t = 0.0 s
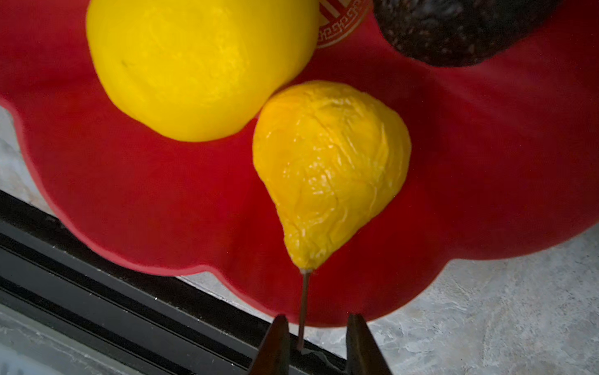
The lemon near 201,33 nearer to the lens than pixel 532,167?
Yes.
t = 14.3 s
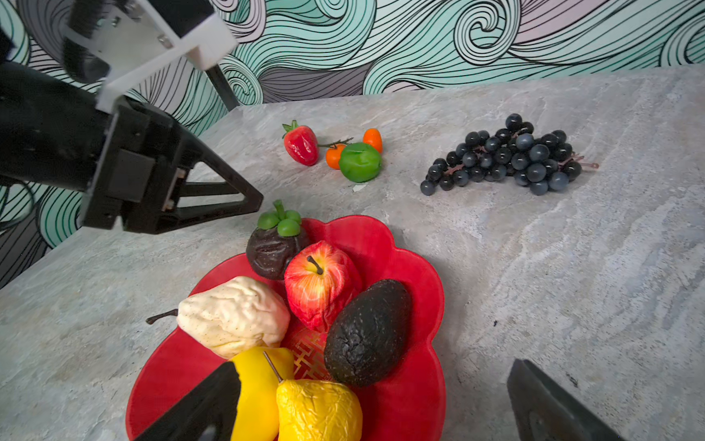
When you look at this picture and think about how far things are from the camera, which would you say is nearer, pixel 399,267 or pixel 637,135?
Pixel 399,267.
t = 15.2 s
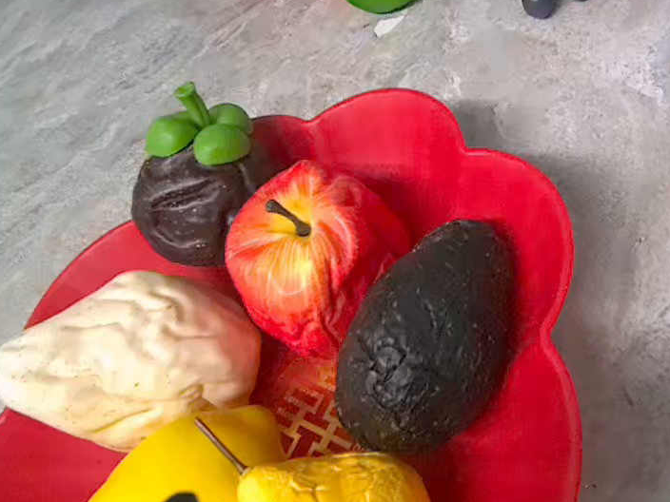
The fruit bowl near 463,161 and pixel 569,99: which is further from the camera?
Pixel 569,99.
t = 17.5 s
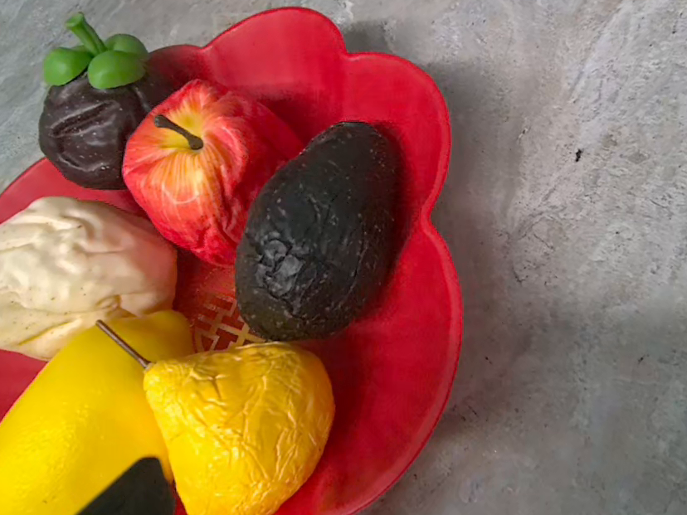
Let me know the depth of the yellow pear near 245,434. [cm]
Approximately 18.7 cm.
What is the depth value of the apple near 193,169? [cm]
Approximately 22.0 cm.
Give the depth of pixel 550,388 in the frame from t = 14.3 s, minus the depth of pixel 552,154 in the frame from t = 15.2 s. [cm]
-21.7 cm.
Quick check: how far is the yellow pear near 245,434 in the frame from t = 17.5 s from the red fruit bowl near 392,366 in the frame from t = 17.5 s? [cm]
Approximately 5.2 cm.
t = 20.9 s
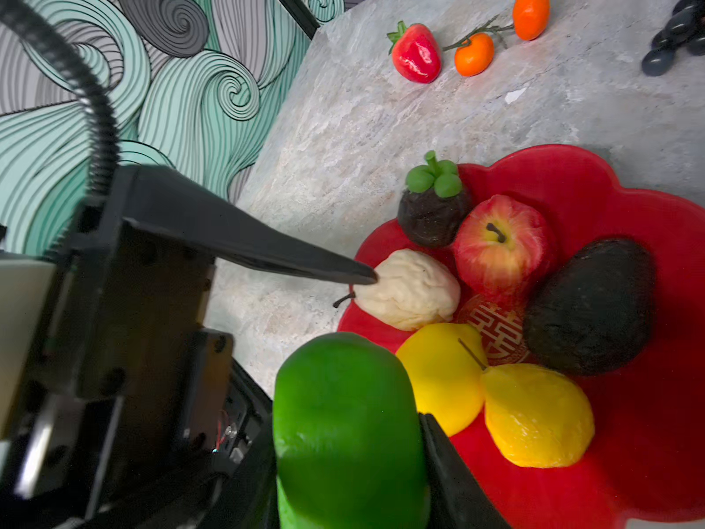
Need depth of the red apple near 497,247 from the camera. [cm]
Approximately 19.6 cm.
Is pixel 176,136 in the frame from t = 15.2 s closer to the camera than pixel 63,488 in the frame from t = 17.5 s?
No.
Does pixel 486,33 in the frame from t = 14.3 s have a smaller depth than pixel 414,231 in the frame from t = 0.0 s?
No.
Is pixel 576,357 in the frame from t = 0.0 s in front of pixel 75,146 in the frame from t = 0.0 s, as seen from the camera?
No.
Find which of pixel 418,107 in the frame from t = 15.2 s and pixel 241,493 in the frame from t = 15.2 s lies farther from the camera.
Pixel 418,107 in the frame from t = 15.2 s.
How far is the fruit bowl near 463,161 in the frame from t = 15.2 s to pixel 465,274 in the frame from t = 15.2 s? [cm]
Approximately 5.1 cm.
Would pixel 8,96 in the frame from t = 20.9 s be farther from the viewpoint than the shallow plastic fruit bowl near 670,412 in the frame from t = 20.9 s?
Yes.
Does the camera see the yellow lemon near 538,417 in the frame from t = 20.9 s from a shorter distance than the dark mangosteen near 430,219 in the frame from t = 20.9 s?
Yes.
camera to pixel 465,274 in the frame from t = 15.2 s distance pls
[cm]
Approximately 22.9 cm.
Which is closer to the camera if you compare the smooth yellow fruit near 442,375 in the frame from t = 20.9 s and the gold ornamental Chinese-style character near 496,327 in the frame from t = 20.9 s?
The smooth yellow fruit.
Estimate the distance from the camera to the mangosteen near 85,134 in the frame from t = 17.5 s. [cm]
Approximately 25.4 cm.
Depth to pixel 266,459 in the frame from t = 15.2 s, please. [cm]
Approximately 25.0 cm.
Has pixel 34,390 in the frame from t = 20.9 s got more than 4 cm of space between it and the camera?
Yes.
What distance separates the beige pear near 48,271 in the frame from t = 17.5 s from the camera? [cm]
Approximately 24.5 cm.
